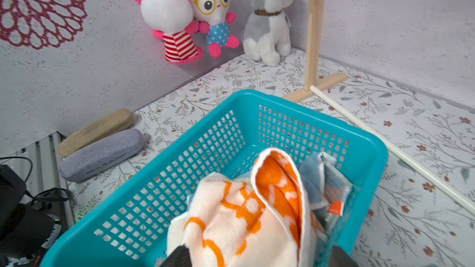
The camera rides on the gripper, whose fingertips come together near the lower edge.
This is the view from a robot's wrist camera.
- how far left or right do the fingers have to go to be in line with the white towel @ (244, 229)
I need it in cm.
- Around 1.7 centimetres to the left.
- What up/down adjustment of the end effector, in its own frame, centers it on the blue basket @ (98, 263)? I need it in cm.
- You'd move 14.5 centimetres down.
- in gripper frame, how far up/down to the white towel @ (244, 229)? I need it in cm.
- It's 8.4 centimetres down.
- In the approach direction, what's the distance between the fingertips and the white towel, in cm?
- 9.2 centimetres along the approach axis.
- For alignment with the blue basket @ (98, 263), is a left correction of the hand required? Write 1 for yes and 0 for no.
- 1
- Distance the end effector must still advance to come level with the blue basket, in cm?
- 9.6 centimetres more.
